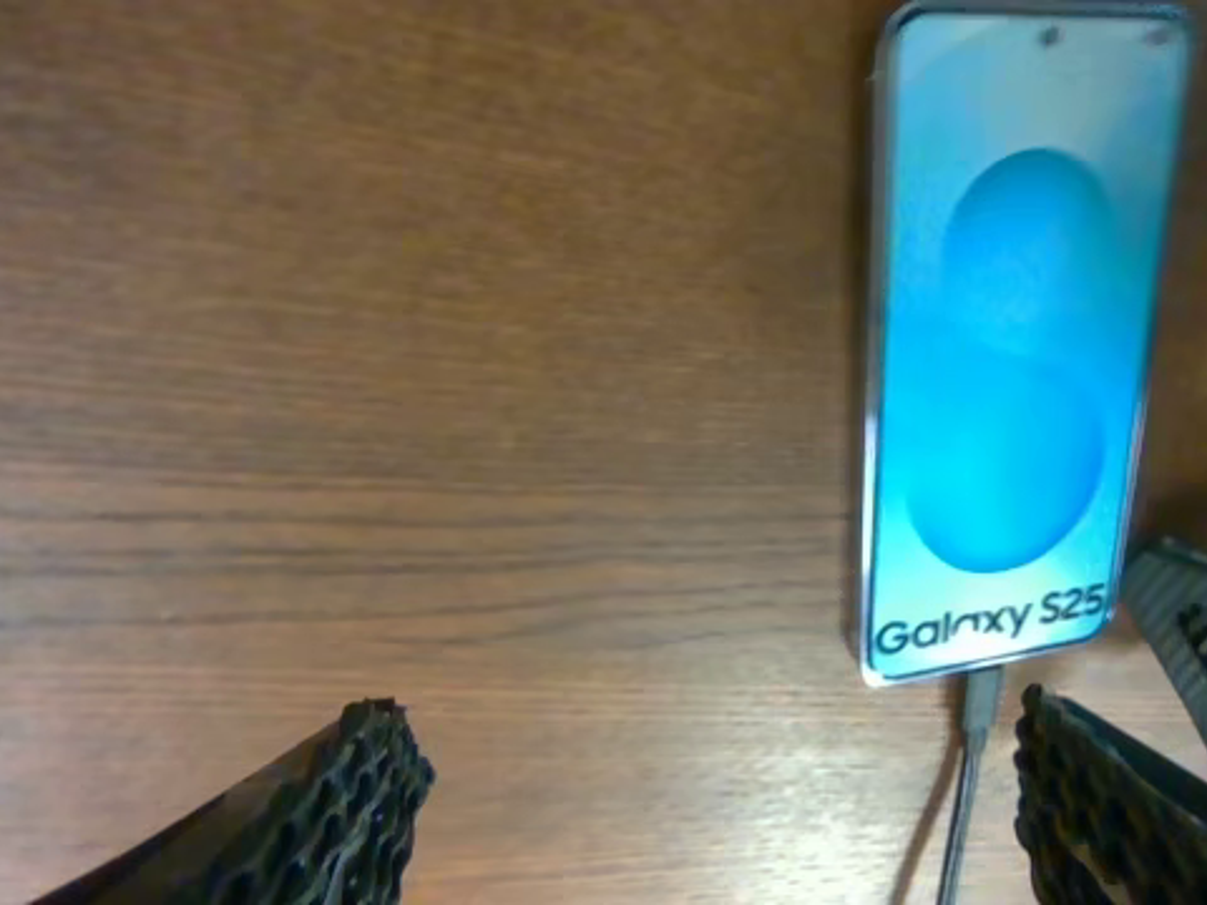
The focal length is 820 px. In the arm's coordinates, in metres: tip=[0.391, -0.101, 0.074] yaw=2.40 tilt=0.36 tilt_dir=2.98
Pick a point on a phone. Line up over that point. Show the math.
Phone: pixel (1029, 91)
Going straight down, the gripper lands at: (601, 513)
Offset right in the image ≈ 0.084 m
Offset up in the image ≈ 0.085 m
Image right, in the arm's axes = (cos(yaw), sin(yaw)) = (cos(2.40), sin(2.40)) = (-0.737, 0.675)
Image up, in the arm's axes = (-sin(yaw), cos(yaw)) = (-0.675, -0.737)
Move = offset right × image right + offset up × image up = 0.084 × (-0.737, 0.675) + 0.085 × (-0.675, -0.737) = (-0.119, -0.006) m
Target = tip + move = (0.391, -0.101) + (-0.119, -0.006) = (0.272, -0.107) m
Length of the move = √((-0.119)² + (-0.006)²) = 0.119 m
Lined up before moving (within 0.02 m)? 0.119 ≥ 0.02, so no
